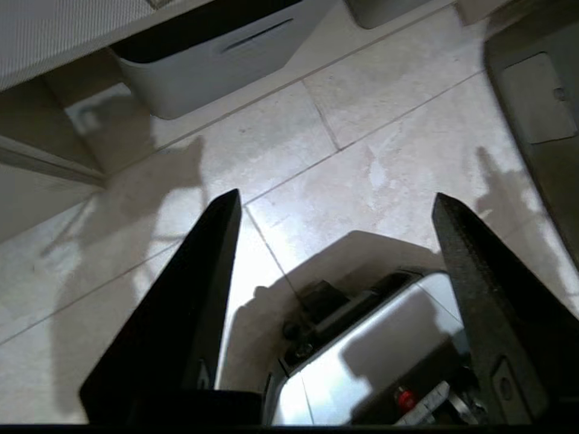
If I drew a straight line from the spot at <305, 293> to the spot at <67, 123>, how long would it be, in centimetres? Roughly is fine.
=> about 45 centimetres
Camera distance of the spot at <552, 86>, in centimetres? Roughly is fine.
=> about 68 centimetres
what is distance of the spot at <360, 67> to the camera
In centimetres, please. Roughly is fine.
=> about 73 centimetres
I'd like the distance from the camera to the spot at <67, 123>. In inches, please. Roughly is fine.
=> about 21 inches
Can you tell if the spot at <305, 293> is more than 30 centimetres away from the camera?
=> yes
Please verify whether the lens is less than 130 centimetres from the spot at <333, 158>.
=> yes
